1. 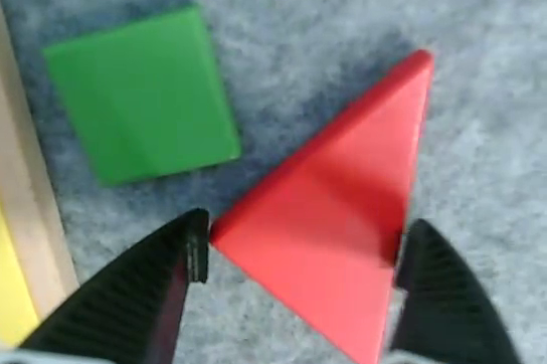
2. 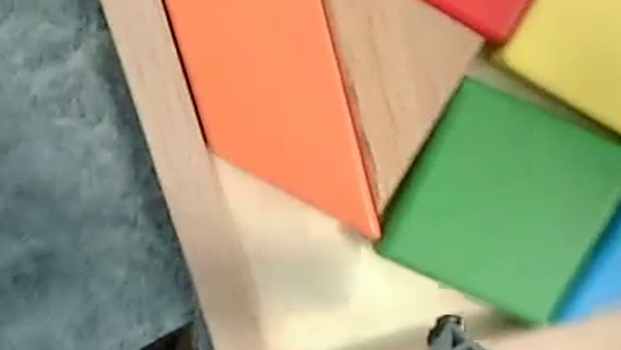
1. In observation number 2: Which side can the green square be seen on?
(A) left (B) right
B
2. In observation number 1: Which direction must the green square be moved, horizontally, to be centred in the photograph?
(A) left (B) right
B
